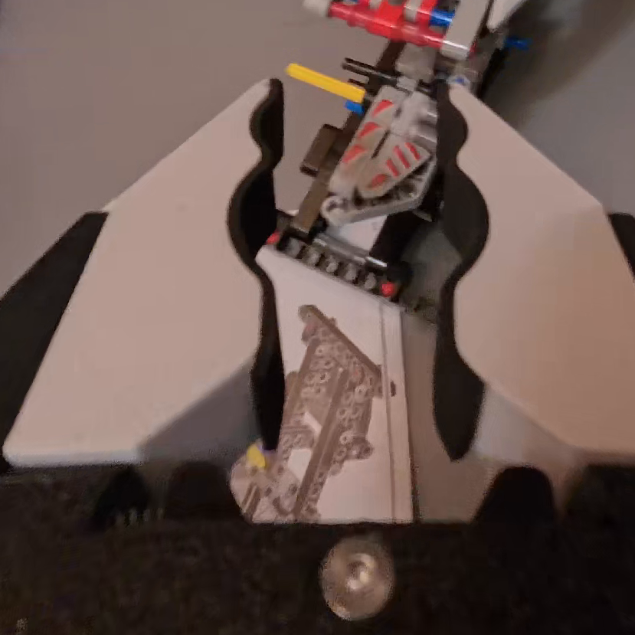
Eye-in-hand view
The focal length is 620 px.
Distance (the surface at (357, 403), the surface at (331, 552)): 18 centimetres
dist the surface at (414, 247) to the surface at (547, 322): 17 centimetres
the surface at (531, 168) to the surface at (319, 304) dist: 16 centimetres
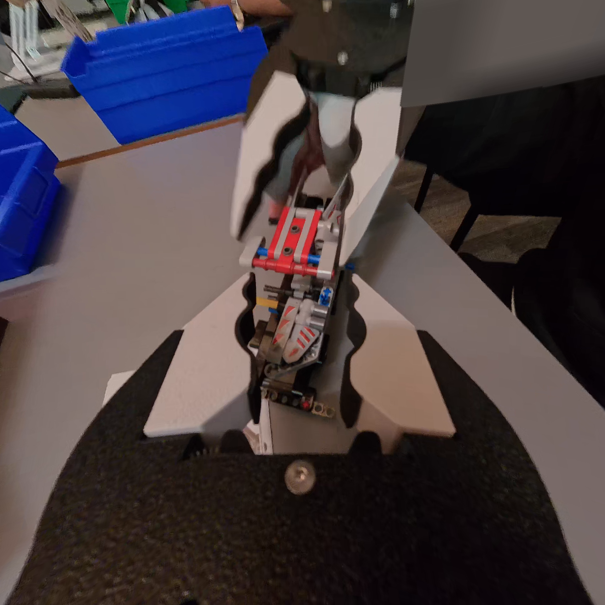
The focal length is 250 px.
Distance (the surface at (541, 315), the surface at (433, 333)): 14 centimetres
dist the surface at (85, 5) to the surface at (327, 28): 661 centimetres
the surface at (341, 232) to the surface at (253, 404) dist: 10 centimetres
